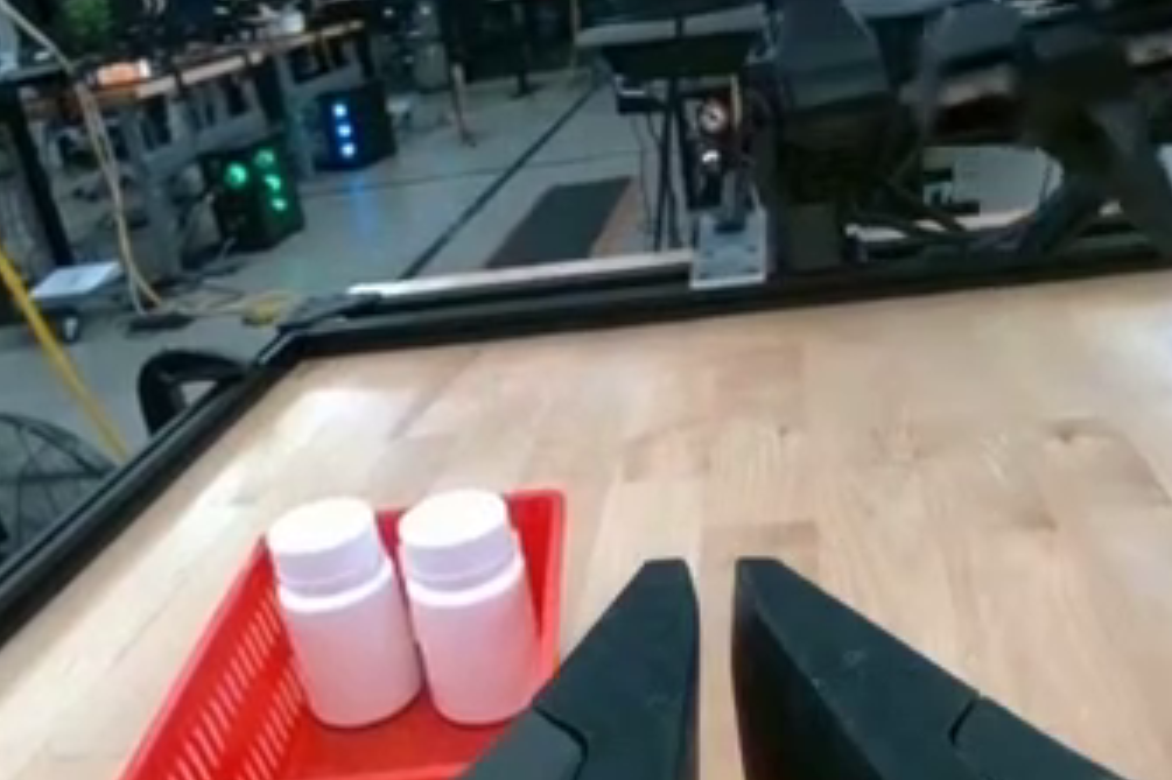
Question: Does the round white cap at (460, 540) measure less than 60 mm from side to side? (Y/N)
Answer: Y.

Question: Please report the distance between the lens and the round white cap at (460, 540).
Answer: 357 mm.

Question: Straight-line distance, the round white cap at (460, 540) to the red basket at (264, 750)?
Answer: 93 mm.

